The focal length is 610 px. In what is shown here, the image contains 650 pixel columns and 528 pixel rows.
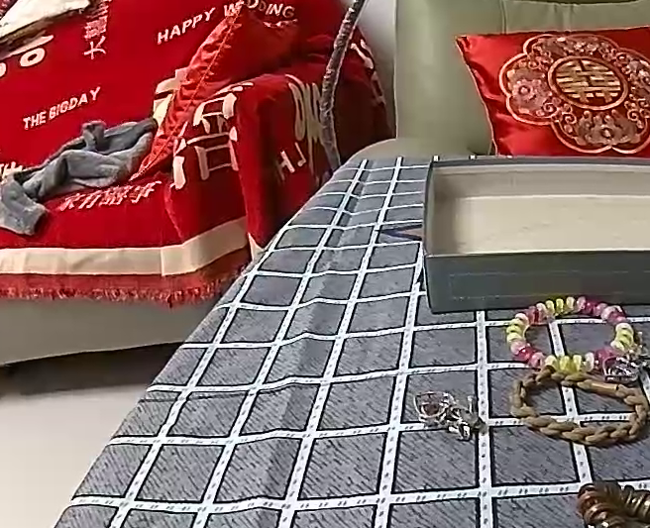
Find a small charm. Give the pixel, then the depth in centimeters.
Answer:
(448, 413), 25.6 centimeters

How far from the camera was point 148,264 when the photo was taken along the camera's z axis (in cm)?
114.8

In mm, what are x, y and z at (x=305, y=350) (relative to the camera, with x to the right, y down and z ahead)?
(-11, 47, 338)

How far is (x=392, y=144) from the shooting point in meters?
0.98

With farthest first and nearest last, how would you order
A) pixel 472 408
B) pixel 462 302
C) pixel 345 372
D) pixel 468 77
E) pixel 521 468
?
1. pixel 468 77
2. pixel 462 302
3. pixel 345 372
4. pixel 472 408
5. pixel 521 468

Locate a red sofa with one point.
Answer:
[39,126]

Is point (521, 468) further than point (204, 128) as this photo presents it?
No

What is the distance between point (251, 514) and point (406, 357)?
0.12m

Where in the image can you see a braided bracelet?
(580, 408)

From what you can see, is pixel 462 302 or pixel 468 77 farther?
pixel 468 77

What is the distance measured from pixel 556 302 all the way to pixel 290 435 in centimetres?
16.5

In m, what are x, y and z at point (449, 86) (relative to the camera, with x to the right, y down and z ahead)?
(0.234, -0.375, 1.223)

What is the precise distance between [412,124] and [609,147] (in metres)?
0.45

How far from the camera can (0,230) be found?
1281mm

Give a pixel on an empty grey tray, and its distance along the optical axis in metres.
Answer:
(644, 274), 0.312 metres

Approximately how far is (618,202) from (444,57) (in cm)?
84.8

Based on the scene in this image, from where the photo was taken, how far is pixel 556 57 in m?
1.06

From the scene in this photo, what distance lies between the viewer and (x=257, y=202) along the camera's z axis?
1043mm

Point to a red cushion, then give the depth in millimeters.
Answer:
(585, 91), 1003 millimeters

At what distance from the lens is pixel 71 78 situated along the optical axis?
1724mm

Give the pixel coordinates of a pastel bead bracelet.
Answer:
(570,344)

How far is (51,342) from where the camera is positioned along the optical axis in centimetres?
133.9

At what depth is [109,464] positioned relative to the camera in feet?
0.90
